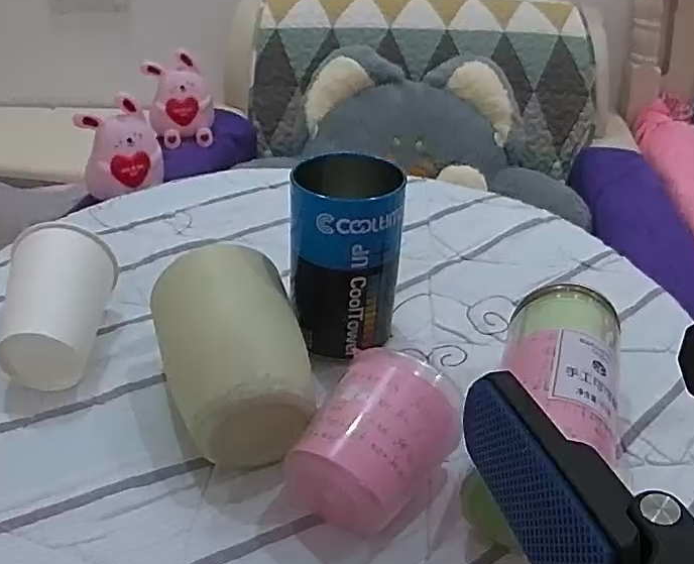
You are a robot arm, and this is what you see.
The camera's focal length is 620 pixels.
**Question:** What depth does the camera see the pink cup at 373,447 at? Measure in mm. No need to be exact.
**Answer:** 260 millimeters.

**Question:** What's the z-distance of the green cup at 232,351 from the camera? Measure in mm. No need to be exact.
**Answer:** 291 millimeters.

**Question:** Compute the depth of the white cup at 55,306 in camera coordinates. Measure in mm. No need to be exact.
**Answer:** 324 millimeters.

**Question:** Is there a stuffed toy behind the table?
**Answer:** Yes, there is a grey stuffed toy behind the table.

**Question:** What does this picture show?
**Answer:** It shows several cups and cylindrical containers on a round table with a striped white cover, with a grey plush toy and two pink bunny figures behind it.

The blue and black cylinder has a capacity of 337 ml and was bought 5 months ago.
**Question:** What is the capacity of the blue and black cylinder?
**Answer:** The blue and black cylinder has a capacity of 337 ml.

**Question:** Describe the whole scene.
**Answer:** A round table with a white, grey-striped cover holds a mix of cups and cylindrical containers, some upright and some tilted in view. Part of a gripper with a blue textured pad reaches in from the lower right. Behind the table are a large grey plush toy, a patterned cushioned backrest, purple cushions and two pink bunny figures with red hearts.

